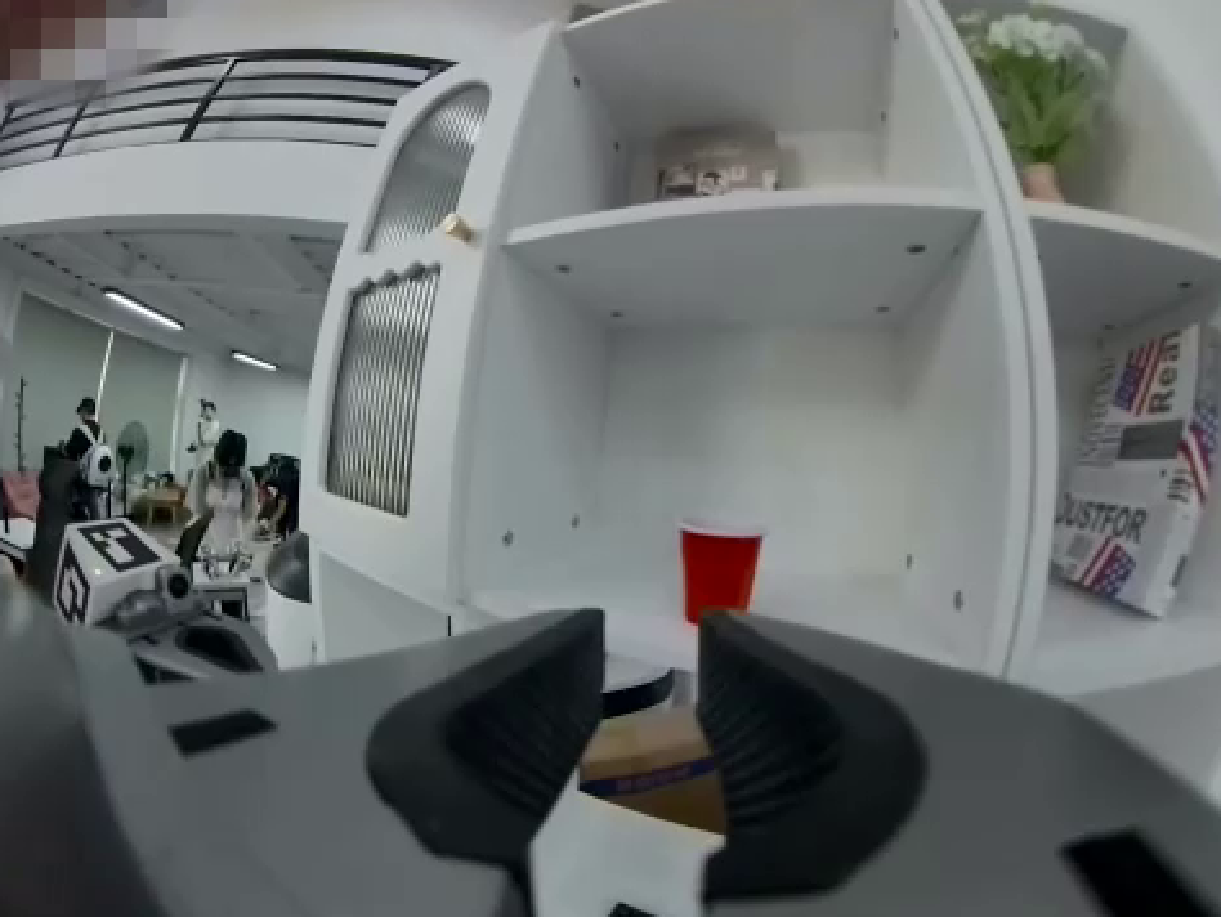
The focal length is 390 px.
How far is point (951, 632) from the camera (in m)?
0.226
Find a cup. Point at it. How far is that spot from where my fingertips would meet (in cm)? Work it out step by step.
Where the fingertips would meet: pixel (631, 593), depth ~ 10.7 cm
Cup: pixel (722, 573), depth ~ 26.6 cm
Ahead = object depth - fingertip depth = 26.6 - 10.7 = 15.9 cm
Right of the fingertips ~ 5.5 cm
Down from the fingertips ~ 6.5 cm
Distance = sqrt(ahead**2 + right**2 + down**2) = sqrt(15.9**2 + 5.5**2 + 6.5**2) = 18.0 cm
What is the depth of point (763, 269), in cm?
33.9
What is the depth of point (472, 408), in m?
0.312
